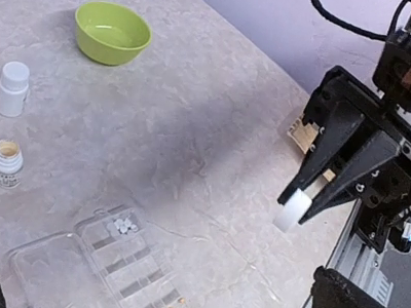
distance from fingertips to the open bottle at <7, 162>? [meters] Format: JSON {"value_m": 0.248}
